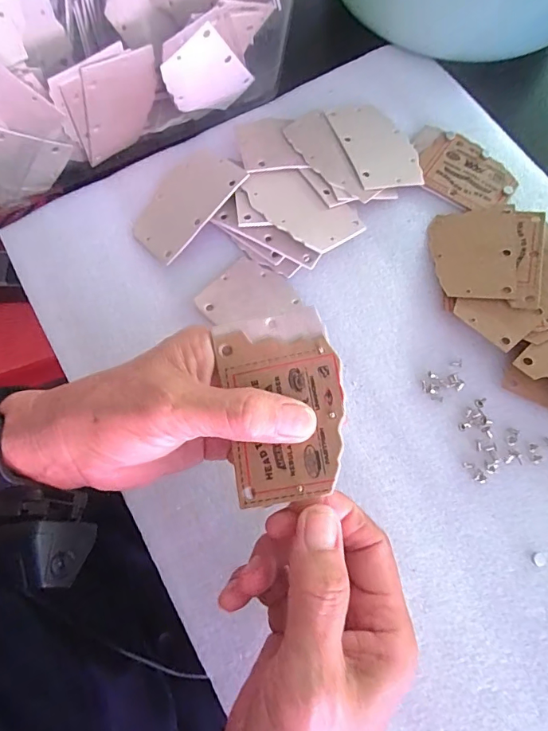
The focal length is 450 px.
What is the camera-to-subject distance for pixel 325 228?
0.302m

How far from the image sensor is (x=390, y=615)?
0.180m

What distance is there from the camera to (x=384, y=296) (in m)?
0.308

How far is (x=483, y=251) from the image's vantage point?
0.308 meters

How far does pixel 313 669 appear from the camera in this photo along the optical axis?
155 mm

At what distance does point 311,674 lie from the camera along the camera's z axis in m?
0.155

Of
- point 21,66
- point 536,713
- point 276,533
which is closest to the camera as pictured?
point 276,533

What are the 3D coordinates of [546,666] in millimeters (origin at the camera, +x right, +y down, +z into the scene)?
(146, 161, 240)

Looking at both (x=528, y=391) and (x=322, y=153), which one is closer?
(x=528, y=391)

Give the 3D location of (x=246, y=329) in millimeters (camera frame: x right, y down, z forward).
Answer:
(-13, -17, 210)

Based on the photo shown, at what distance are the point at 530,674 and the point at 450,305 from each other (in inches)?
8.45

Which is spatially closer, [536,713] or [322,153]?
[536,713]

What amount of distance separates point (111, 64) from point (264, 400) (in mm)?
240

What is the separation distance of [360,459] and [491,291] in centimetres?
14.0

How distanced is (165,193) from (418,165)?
189mm

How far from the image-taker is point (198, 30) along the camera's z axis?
28.1 centimetres

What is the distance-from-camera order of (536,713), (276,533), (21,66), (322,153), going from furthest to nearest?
(322,153)
(21,66)
(536,713)
(276,533)

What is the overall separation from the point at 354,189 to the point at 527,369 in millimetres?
166

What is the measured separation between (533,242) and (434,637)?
0.254 m

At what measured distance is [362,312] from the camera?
0.997 feet

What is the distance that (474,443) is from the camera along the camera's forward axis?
0.899 feet

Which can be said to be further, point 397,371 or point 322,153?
point 322,153

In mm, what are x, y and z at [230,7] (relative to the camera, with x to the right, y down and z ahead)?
(-28, -227, 284)
